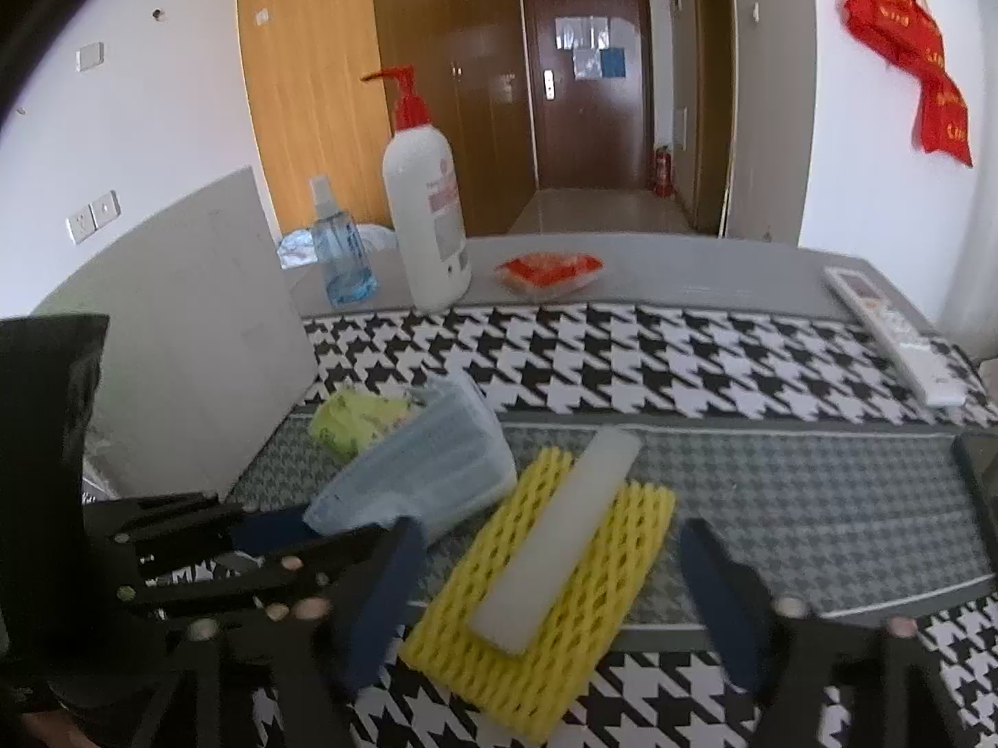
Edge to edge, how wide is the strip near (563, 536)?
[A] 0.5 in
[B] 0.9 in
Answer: [B] 0.9 in
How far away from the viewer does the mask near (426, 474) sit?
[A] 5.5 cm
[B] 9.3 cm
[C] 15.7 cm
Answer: [C] 15.7 cm
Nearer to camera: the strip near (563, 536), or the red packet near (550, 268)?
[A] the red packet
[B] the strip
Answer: [B] the strip
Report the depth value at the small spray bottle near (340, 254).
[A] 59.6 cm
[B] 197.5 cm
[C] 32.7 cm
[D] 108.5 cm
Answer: [C] 32.7 cm
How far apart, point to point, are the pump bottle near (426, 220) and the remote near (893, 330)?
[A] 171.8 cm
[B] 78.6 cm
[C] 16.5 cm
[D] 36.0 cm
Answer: [D] 36.0 cm
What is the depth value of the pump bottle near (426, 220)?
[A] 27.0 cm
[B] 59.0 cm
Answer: [A] 27.0 cm
